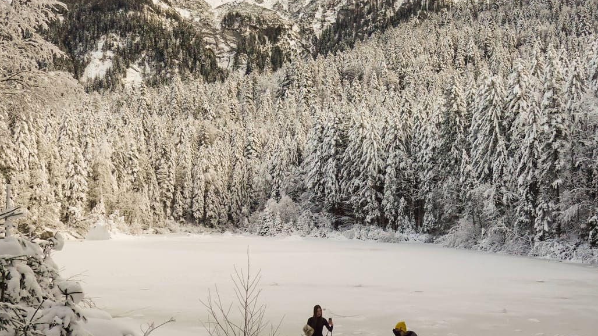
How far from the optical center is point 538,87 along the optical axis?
4289 centimetres

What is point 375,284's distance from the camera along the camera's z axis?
78.4 ft

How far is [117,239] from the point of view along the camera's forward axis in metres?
60.8

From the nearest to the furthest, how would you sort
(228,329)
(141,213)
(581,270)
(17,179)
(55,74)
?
(55,74) < (228,329) < (581,270) < (17,179) < (141,213)

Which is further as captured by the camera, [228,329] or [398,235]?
[398,235]

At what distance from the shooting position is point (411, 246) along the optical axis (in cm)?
4652

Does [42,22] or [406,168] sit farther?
[406,168]

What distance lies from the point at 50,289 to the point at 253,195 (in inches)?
2686

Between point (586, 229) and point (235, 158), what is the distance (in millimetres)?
50409

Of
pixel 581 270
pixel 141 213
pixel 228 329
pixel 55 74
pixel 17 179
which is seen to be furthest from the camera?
pixel 141 213

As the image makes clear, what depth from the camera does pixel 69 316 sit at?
5818mm

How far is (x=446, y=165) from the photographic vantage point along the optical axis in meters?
50.1

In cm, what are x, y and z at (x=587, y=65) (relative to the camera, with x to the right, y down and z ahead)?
(2519, -894, 4678)

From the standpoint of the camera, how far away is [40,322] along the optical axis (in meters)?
5.52

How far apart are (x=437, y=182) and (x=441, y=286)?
2900 centimetres

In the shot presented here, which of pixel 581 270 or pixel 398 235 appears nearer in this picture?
pixel 581 270

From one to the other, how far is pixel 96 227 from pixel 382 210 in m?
29.4

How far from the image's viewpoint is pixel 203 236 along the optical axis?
215 ft

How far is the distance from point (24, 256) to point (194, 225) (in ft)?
231

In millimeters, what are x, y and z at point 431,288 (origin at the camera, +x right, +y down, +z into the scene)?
(5403, 4872, 22498)

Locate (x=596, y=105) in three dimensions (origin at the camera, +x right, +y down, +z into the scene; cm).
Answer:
(1932, -404, 3480)

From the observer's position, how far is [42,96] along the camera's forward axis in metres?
10.5

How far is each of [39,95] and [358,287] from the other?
15645 mm
